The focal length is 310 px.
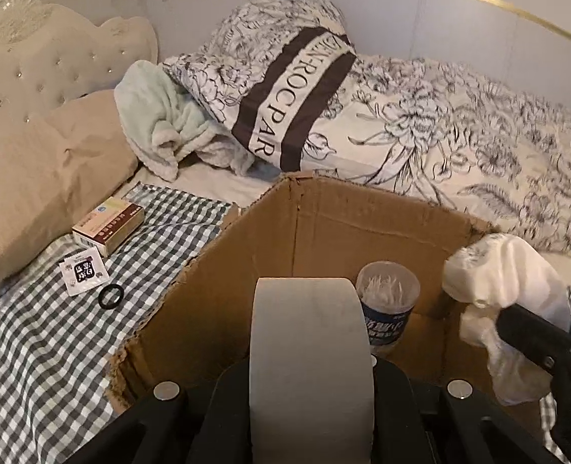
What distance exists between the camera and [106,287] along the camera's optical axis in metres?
0.355

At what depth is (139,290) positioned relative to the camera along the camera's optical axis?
1.184 ft

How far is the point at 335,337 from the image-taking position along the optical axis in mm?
76

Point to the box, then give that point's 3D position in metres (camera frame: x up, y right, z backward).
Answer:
(346, 225), at (0.007, 0.064, -0.326)

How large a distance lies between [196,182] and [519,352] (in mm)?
601

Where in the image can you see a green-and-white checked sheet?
(43, 331)

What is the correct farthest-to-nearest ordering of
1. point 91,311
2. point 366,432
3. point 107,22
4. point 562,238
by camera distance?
point 107,22, point 562,238, point 91,311, point 366,432

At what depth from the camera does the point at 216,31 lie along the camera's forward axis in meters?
0.839

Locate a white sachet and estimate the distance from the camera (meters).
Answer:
[83,273], 0.358 meters

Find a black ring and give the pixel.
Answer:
[111, 297]

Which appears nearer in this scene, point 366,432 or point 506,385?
point 366,432

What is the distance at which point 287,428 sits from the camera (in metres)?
0.064

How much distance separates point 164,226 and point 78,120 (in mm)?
343

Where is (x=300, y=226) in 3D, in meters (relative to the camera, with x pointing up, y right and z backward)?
(0.006, 0.017, -0.350)

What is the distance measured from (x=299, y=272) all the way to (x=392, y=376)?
1.029 ft

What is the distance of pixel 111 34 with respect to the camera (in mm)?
1052

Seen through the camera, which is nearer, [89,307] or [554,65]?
[89,307]

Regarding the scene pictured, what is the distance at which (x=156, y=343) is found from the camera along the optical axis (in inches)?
6.48

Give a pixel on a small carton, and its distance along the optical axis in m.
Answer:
(109, 225), 0.414 m

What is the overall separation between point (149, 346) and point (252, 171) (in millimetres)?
516

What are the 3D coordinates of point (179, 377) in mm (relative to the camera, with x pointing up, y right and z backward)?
(-102, -76, -193)

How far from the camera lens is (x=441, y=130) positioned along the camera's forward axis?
0.471 meters
